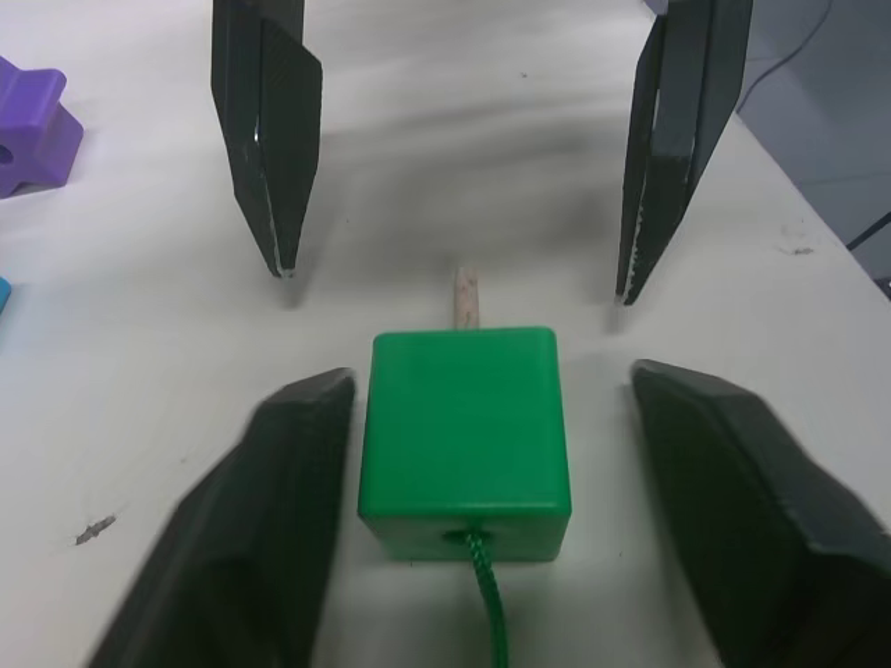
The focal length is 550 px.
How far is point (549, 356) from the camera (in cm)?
8.1
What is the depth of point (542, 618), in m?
0.085
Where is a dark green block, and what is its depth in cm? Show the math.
Position in the image: (467, 439)
Endpoints: (365, 444), (564, 444)
Span in the image = 564 − 365 = 199 px
Actual span ≈ 2.8 cm
Distance = focal length × actual span / span in the image = 550 × 2.8 / 199 = 7.7 cm
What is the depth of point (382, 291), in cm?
12.6
